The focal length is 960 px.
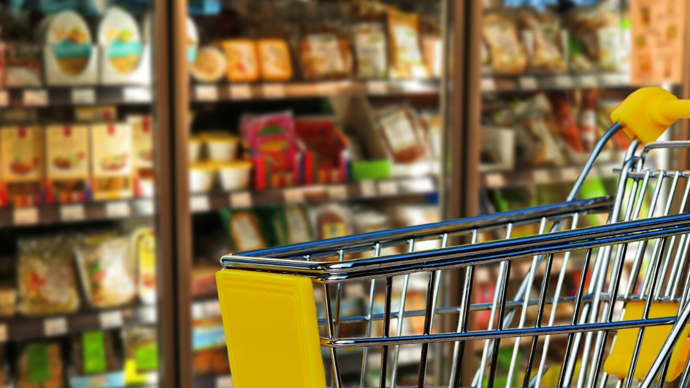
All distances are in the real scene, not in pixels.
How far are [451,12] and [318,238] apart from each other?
795 mm

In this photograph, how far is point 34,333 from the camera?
8.08 feet

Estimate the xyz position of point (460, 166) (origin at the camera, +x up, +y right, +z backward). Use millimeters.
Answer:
(80, 333, -2762)

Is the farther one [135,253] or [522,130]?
[522,130]

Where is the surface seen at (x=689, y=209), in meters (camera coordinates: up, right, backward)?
(-0.05, 1.13, -3.13)

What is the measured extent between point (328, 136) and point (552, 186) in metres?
0.90

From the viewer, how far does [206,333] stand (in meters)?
2.74

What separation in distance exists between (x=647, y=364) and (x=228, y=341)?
0.46m

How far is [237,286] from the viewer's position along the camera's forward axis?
34.2 inches

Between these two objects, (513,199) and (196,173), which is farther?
(513,199)

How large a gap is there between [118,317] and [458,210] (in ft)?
3.29

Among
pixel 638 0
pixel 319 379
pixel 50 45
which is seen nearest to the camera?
pixel 319 379

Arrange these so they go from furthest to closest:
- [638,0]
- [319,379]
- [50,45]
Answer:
[638,0] > [50,45] > [319,379]

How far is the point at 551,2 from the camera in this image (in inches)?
124

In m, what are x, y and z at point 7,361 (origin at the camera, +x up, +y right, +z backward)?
(-0.45, -0.91, -2.60)

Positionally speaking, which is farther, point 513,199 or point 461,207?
point 513,199

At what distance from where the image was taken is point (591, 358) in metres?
1.32

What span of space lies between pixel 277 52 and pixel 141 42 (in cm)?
40

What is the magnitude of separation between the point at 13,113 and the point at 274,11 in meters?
0.79

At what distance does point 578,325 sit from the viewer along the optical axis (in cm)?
89

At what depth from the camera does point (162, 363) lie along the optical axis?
2514 mm

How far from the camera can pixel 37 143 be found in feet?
8.28

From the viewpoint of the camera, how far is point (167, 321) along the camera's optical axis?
2.48 metres
